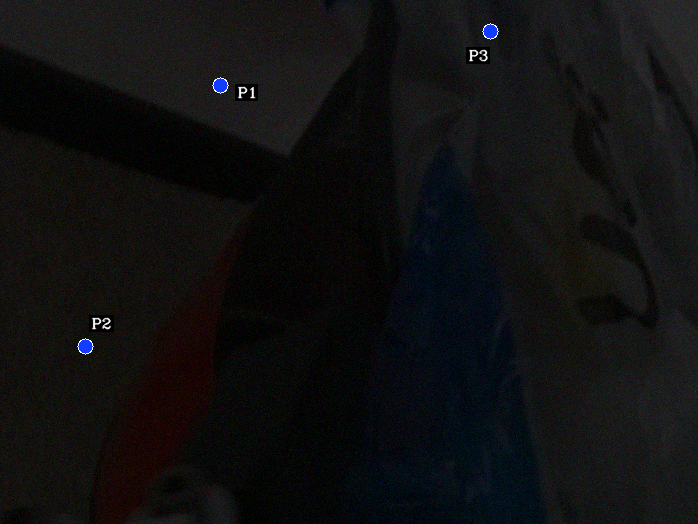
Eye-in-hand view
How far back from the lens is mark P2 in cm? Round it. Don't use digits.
fifty-one centimetres
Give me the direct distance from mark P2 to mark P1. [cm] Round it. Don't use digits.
seventeen centimetres
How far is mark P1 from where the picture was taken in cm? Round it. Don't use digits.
fifty-five centimetres
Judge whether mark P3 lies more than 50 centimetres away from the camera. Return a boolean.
false
